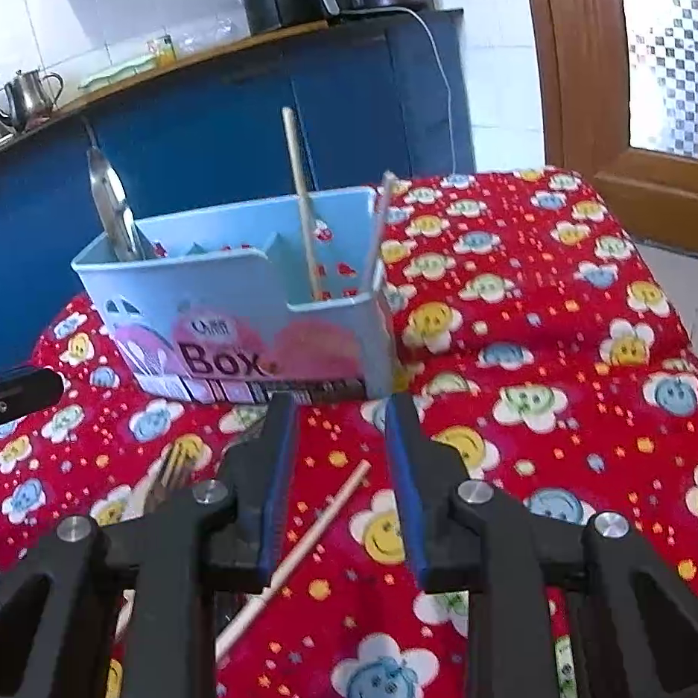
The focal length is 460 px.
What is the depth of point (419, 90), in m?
1.302
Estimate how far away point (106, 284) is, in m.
0.255
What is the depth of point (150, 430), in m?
0.274
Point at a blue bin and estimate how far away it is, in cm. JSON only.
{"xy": [218, 319], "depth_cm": 24.6}
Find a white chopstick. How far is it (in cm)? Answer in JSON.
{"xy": [235, 629], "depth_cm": 15.3}
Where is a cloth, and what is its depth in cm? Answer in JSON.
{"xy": [545, 353], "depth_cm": 28.0}
